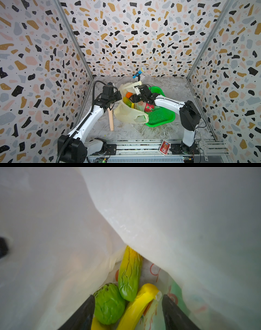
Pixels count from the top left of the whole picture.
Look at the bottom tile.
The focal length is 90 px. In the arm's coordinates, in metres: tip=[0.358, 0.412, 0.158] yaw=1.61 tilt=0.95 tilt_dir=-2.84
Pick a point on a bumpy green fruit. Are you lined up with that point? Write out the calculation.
Bumpy green fruit: pixel (109, 306)
Where the gripper would land if lowered vertically: (144, 296)
Error right in the image ≈ -0.063 m
Error up in the image ≈ -0.016 m
Image right, in the arm's axes = (cos(yaw), sin(yaw)) = (cos(1.61), sin(1.61)) = (-0.039, 0.999)
Image up, in the arm's axes = (-sin(yaw), cos(yaw)) = (-0.999, -0.039)
Move = error right × image right + error up × image up = -0.063 × (-0.039, 0.999) + (-0.016) × (-0.999, -0.039) = (0.018, -0.062) m
Goal = tip + move = (0.358, 0.412) + (0.018, -0.062) = (0.376, 0.350) m
Length of the move = √(0.018² + (-0.062)²) = 0.065 m
Lined up (within 0.02 m)? 0.065 ≥ 0.02, so no
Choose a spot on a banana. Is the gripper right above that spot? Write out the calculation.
Banana: pixel (141, 305)
Where the gripper would land if lowered vertically: (144, 296)
Error right in the image ≈ -0.009 m
Error up in the image ≈ -0.015 m
Image right, in the arm's axes = (cos(yaw), sin(yaw)) = (cos(1.61), sin(1.61)) = (-0.039, 0.999)
Image up, in the arm's axes = (-sin(yaw), cos(yaw)) = (-0.999, -0.039)
Move = error right × image right + error up × image up = -0.009 × (-0.039, 0.999) + (-0.015) × (-0.999, -0.039) = (0.015, -0.008) m
Goal = tip + move = (0.358, 0.412) + (0.015, -0.008) = (0.373, 0.404) m
Length of the move = √(0.015² + (-0.008)²) = 0.017 m
Lined up (within 0.02 m)? 0.017 < 0.02, so yes
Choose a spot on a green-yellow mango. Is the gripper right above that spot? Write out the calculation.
Green-yellow mango: pixel (129, 277)
Where the gripper would land if lowered vertically: (144, 296)
Error right in the image ≈ -0.025 m
Error up in the image ≈ 0.032 m
Image right, in the arm's axes = (cos(yaw), sin(yaw)) = (cos(1.61), sin(1.61)) = (-0.039, 0.999)
Image up, in the arm's axes = (-sin(yaw), cos(yaw)) = (-0.999, -0.039)
Move = error right × image right + error up × image up = -0.025 × (-0.039, 0.999) + 0.032 × (-0.999, -0.039) = (-0.031, -0.026) m
Goal = tip + move = (0.358, 0.412) + (-0.031, -0.026) = (0.327, 0.386) m
Length of the move = √((-0.031)² + (-0.026)²) = 0.040 m
Lined up (within 0.02 m)? 0.040 ≥ 0.02, so no
